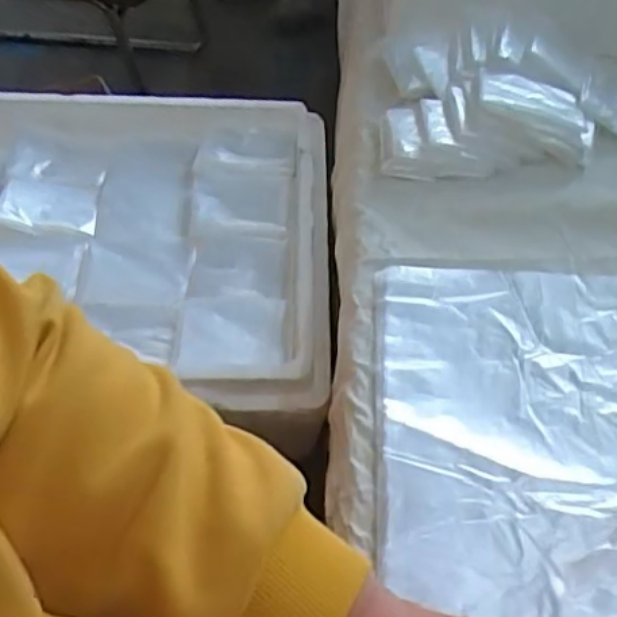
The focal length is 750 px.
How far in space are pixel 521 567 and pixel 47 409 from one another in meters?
0.260

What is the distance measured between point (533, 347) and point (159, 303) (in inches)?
11.62

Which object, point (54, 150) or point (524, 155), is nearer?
point (524, 155)

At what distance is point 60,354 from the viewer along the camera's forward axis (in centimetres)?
36.4

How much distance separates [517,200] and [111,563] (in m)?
0.396

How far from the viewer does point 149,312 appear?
0.612 m

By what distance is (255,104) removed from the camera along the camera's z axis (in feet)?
2.337

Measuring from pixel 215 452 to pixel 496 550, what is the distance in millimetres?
171

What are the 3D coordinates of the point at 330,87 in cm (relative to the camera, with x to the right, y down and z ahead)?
(4.5, -46.2, 153.0)

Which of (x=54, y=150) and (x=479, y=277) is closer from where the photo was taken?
(x=479, y=277)

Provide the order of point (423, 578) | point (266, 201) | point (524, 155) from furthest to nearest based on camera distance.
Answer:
1. point (266, 201)
2. point (524, 155)
3. point (423, 578)

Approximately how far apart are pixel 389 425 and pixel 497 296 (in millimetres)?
128

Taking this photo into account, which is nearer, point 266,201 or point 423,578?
point 423,578

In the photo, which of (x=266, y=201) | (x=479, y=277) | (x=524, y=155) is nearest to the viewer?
(x=479, y=277)

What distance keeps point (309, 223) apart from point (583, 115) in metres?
0.245

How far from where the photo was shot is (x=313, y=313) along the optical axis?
23.82 inches

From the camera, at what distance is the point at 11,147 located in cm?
73.6

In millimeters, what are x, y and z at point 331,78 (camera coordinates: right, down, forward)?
(48, -477, 1524)

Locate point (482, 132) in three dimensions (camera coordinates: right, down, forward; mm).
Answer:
(139, -140, 580)

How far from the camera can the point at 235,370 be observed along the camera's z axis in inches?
22.16

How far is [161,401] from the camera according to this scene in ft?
1.229

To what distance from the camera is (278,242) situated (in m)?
0.638

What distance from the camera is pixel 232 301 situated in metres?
0.604
